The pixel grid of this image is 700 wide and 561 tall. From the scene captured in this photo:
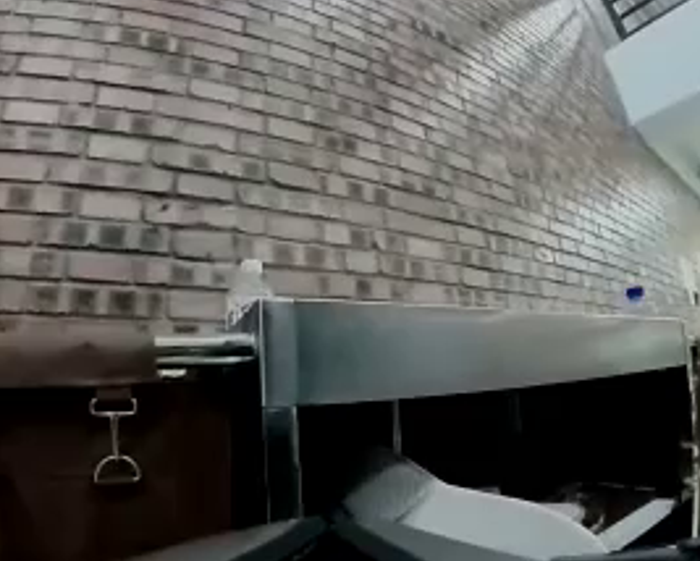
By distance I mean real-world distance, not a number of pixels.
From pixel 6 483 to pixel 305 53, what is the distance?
3.594 feet

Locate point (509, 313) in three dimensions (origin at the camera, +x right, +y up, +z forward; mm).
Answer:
(158, -30, 378)

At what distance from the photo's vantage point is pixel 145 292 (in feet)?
2.15

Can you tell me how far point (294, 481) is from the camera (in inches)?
9.98

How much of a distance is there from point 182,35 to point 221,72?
0.448ft

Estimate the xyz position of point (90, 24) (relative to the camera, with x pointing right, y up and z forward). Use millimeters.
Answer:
(-562, 587, 714)

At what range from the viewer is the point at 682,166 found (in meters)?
2.79

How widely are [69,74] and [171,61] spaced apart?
0.729 ft

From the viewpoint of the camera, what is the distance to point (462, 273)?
3.499ft

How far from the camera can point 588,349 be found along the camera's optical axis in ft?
1.40

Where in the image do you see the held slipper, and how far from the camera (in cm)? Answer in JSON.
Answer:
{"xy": [475, 512], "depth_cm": 25.2}

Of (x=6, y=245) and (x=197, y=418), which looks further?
(x=6, y=245)

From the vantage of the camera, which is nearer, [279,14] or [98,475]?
[98,475]

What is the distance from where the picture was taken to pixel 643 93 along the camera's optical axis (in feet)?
7.52

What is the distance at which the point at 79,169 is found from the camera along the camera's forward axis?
0.65 meters

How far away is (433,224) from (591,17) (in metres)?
3.11

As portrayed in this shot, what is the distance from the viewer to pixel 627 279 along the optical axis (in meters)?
1.67

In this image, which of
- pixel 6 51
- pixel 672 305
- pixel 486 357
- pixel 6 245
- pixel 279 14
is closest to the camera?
pixel 486 357
